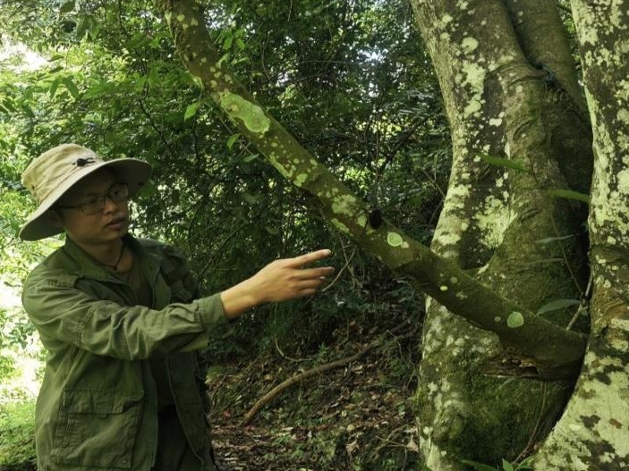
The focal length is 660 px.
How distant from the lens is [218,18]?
602 centimetres

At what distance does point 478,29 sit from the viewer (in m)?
3.07

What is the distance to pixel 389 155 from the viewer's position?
16.3 feet

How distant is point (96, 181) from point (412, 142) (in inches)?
137

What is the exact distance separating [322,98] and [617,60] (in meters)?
3.48

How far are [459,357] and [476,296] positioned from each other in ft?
2.58

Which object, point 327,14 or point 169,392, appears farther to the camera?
point 327,14

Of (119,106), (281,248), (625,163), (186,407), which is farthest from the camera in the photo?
(281,248)

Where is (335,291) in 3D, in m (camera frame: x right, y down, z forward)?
(0.18, 0.51, 6.01)

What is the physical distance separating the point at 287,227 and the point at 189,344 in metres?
3.86

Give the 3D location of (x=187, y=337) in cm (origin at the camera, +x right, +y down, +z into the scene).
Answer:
(-40, 32, 205)

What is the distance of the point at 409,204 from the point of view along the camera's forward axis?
17.6 feet

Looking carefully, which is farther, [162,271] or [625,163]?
[162,271]

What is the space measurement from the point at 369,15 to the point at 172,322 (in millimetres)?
4814

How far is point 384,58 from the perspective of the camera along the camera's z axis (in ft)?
18.2

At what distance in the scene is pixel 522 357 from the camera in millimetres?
2530

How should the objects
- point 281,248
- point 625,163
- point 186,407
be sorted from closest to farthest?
point 625,163, point 186,407, point 281,248

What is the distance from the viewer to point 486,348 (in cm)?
277

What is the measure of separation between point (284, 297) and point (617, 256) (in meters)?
1.13

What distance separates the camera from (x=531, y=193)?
2.85 meters

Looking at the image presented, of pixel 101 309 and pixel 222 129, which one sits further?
pixel 222 129

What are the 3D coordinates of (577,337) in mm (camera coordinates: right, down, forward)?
(908, 355, 2398)

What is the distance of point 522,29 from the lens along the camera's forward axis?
3239 millimetres
